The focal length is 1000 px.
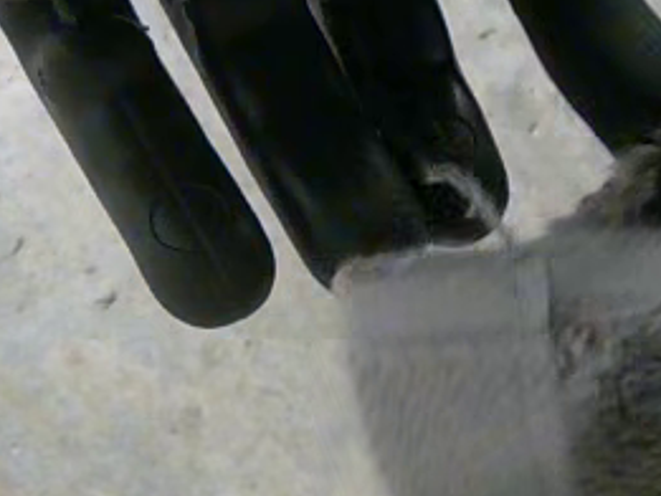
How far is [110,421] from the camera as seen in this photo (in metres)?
0.573

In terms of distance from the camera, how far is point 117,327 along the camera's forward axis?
590 mm

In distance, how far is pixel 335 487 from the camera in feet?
1.872

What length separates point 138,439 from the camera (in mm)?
571

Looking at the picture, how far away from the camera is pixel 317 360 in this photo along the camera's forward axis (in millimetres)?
593

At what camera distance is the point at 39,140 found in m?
0.621

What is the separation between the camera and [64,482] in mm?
561

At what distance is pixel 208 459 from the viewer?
570 mm

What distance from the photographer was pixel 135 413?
0.576 meters
